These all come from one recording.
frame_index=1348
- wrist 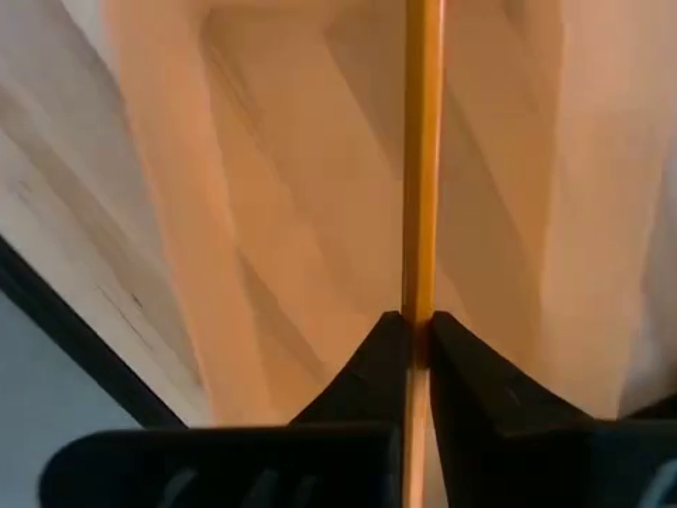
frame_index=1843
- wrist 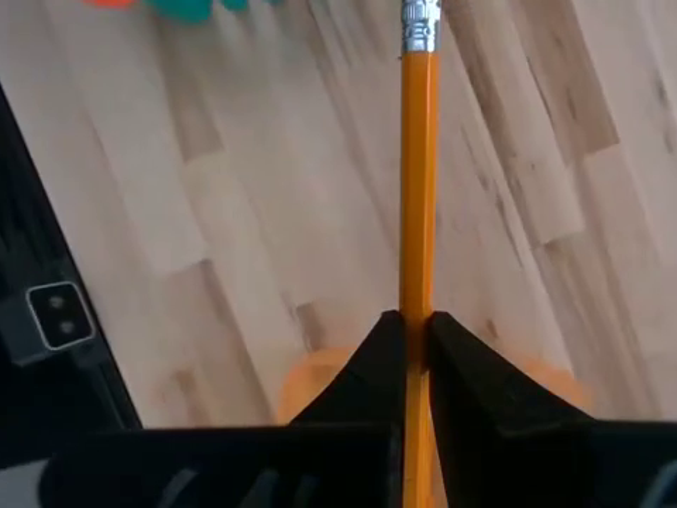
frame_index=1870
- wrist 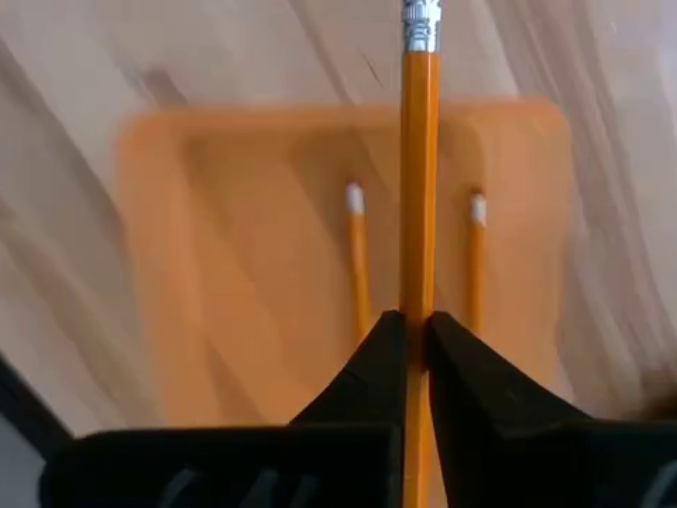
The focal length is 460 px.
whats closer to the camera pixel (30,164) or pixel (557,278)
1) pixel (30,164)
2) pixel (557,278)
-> 1)
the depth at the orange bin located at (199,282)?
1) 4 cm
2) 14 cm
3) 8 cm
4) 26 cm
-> 4)
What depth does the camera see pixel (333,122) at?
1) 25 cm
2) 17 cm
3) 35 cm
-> 1)
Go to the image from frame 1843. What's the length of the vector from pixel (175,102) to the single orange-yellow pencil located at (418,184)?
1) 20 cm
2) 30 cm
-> 2)
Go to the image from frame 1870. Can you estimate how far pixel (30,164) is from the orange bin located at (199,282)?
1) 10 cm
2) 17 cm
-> 1)
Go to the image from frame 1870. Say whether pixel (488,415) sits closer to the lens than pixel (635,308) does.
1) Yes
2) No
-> 1)
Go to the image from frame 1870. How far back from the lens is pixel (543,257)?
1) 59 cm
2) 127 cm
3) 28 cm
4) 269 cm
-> 3)
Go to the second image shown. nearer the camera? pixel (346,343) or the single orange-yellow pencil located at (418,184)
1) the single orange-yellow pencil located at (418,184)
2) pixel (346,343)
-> 1)
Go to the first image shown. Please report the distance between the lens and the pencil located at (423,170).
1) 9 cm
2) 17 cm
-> 1)
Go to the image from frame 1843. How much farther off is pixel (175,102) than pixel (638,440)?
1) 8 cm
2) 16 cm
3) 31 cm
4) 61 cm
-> 3)
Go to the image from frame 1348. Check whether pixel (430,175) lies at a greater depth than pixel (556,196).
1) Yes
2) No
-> 2)
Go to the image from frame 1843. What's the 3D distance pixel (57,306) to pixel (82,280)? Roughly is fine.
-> 4 cm
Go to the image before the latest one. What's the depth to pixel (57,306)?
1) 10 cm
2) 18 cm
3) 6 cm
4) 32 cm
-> 4)
